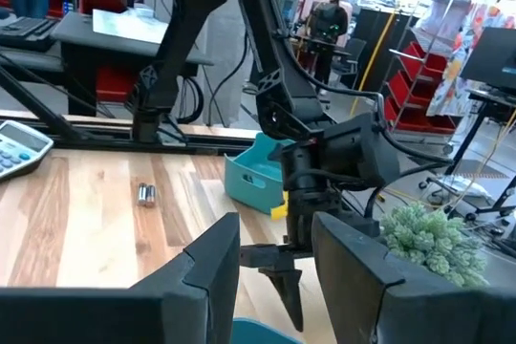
To pan the camera from the plant toward the black-and-copper battery located at (150, 200), which way should it turn, right or left?
A: left
B: right

A

From the camera's perspective, if the gripper moves sideways to knock the black-and-copper battery located at (150, 200) aside, is the gripper side farthest from the black-and-copper battery located at (150, 200) its right or left?
A: right
B: left

A

